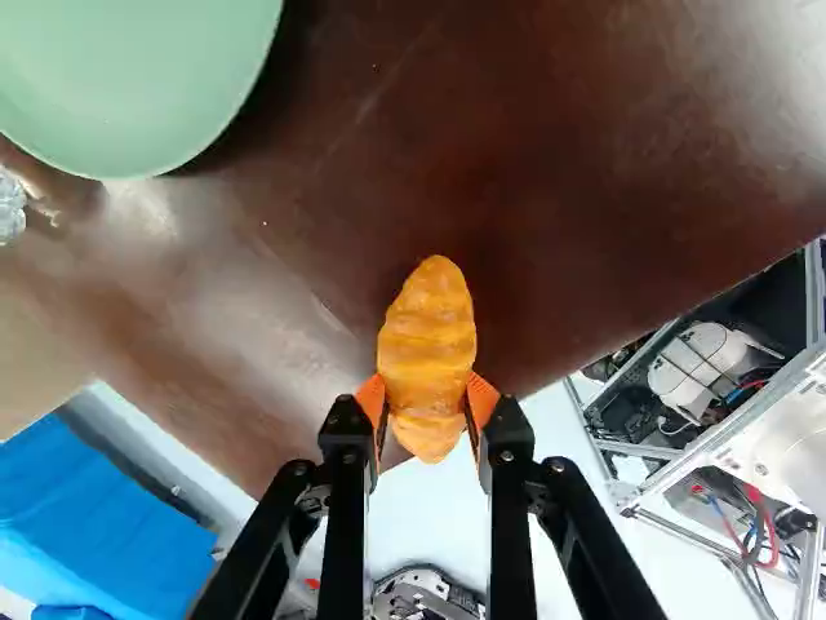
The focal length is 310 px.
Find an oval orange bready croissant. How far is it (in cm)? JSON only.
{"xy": [426, 355], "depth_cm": 16.3}
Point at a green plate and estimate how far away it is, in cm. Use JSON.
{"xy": [119, 89], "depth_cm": 17.0}
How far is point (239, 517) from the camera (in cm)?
165.0
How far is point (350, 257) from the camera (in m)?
0.200
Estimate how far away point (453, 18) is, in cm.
14.4
